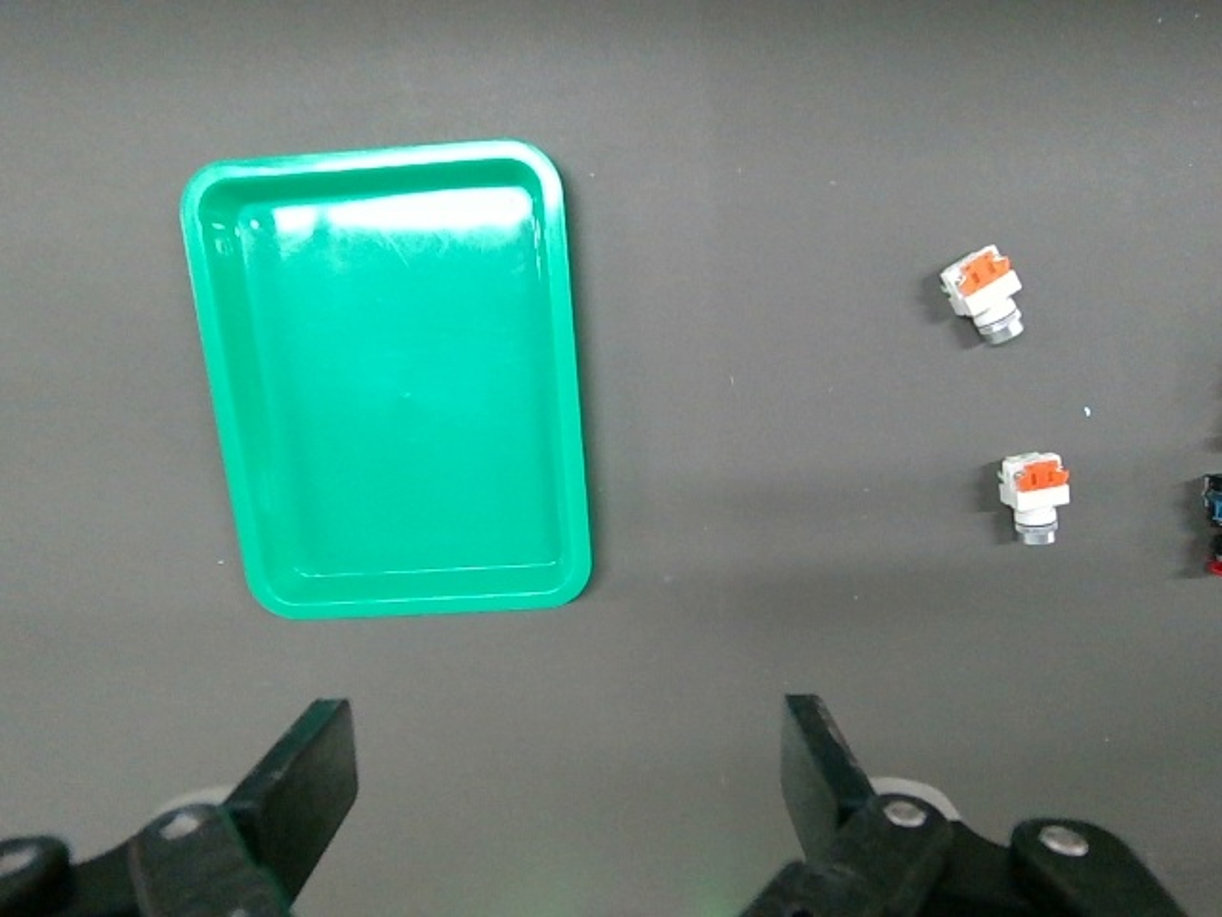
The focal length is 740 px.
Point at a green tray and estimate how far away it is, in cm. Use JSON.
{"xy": [384, 300], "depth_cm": 54.0}
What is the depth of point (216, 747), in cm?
62.8
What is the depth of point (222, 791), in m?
0.635
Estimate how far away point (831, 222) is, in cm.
52.0
